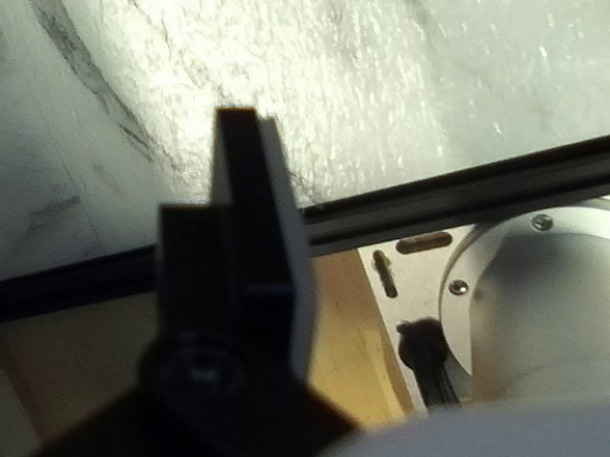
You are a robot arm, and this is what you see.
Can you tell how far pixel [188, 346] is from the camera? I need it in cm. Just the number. 10.5
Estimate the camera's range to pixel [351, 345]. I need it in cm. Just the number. 64.5
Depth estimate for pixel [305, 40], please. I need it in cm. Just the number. 55.2
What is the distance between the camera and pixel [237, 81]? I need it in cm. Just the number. 56.7
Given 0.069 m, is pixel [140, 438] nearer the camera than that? nope
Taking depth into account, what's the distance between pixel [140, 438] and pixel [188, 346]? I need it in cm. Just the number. 1.0
